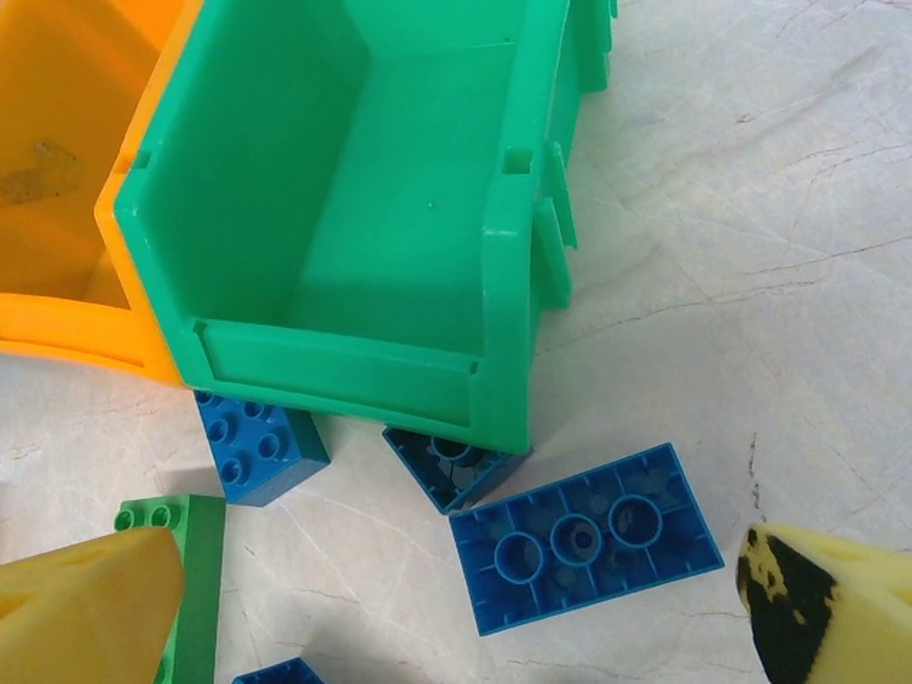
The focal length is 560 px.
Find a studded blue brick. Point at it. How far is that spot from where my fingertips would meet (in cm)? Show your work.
Where the fingertips would meet: pixel (458, 555), depth ≈ 9.3 cm
Studded blue brick: pixel (257, 442), depth ≈ 18.9 cm
Ahead = object depth − fingertip depth = 18.9 − 9.3 = 9.6 cm
Right of the fingertips ≈ -6.6 cm
Down from the fingertips ≈ -0.2 cm
Distance = √(ahead² + right² + down²) = √(9.6² + (-6.6)² + (-0.2)²) = 11.7 cm
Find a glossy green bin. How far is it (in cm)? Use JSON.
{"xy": [356, 185], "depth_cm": 23.7}
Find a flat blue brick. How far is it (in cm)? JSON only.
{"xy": [584, 535], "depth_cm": 14.9}
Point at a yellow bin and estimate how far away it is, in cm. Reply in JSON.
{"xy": [57, 171], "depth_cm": 25.1}
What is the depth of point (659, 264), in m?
0.186
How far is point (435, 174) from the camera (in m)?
0.226
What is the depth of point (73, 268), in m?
0.263
